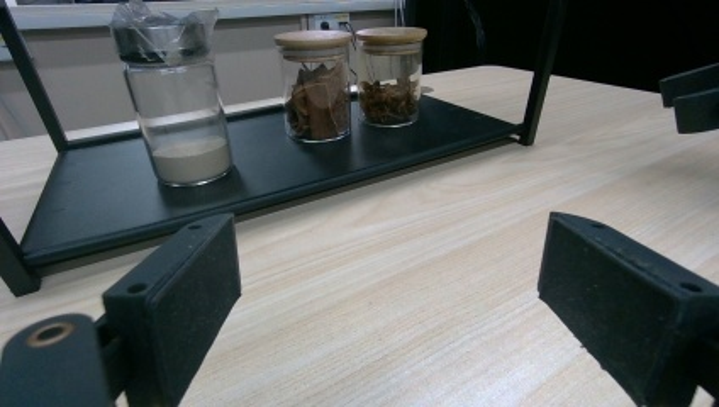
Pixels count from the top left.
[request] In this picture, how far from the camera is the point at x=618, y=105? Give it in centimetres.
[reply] Estimated at 46.0cm.
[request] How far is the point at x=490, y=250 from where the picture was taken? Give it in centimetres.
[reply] I'd estimate 21.4cm.
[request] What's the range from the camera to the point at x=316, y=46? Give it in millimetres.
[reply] About 294mm from the camera.
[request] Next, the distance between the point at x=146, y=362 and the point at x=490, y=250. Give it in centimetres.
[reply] Around 18.8cm.
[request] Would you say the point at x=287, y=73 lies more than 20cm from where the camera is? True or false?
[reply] true
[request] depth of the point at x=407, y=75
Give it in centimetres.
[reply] About 35.0cm.
